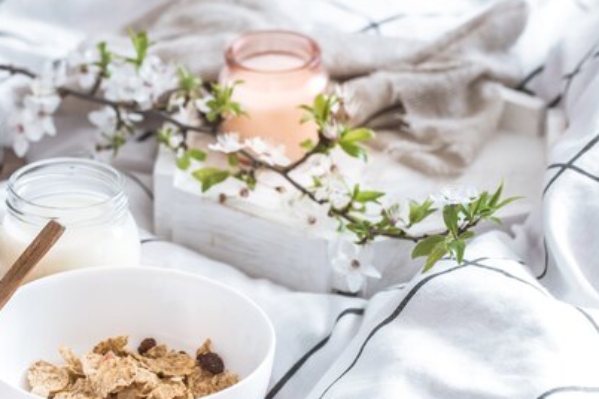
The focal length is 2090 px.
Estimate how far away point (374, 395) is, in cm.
101.8
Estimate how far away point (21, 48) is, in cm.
144.3
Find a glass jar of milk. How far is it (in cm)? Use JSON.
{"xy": [72, 207], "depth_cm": 112.3}
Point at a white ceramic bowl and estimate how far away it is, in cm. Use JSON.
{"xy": [133, 317], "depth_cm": 111.3}
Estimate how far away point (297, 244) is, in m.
1.220
